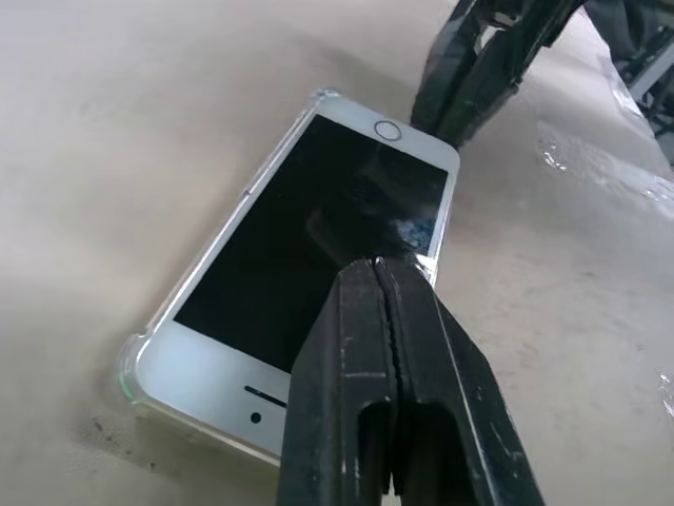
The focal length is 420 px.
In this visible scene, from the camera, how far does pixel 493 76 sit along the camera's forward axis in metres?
0.147

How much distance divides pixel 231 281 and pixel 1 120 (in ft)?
0.287

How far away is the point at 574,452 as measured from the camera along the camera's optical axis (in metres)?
0.106

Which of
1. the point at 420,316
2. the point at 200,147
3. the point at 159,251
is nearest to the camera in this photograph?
the point at 420,316

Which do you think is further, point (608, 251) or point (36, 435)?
point (608, 251)

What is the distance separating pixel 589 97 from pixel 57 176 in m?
0.313

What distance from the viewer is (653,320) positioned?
0.146m

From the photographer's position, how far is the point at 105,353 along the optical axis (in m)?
0.089

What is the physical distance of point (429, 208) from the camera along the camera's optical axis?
0.444 feet

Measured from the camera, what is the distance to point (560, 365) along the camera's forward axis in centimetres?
12.3

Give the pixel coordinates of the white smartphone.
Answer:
(305, 264)

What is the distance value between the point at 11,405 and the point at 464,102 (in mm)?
156

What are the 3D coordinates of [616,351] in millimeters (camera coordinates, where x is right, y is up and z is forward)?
(90, -31, 132)

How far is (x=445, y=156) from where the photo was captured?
150 mm

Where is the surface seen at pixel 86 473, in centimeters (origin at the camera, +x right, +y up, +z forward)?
(-4.6, -4.0, 7.5)

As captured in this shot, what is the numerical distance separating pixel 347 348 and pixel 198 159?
9.5cm

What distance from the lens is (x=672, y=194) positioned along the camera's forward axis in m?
0.222

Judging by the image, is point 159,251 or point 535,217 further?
point 535,217
